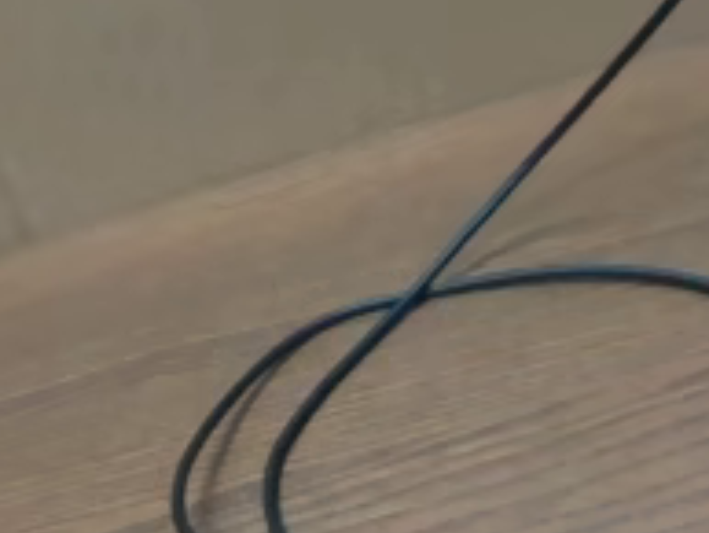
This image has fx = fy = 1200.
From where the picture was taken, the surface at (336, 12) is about 23.6 inches away.
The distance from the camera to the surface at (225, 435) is 17.3 inches.
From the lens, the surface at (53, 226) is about 25.3 inches away.
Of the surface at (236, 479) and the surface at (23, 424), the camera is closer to the surface at (236, 479).
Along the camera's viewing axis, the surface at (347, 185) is 23.1 inches out.
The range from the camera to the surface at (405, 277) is 19.6 inches.
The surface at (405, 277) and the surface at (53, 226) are 9.4 inches apart.
